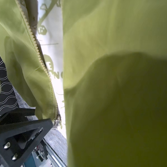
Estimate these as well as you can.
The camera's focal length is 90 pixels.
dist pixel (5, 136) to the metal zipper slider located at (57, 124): 7.9 centimetres
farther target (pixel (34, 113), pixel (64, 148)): pixel (64, 148)
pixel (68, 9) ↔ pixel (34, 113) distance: 17.9 centimetres
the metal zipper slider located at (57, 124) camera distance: 18.9 centimetres
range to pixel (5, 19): 16.4 centimetres
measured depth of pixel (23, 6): 12.6 centimetres
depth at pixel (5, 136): 13.2 centimetres
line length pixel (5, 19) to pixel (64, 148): 26.8 centimetres
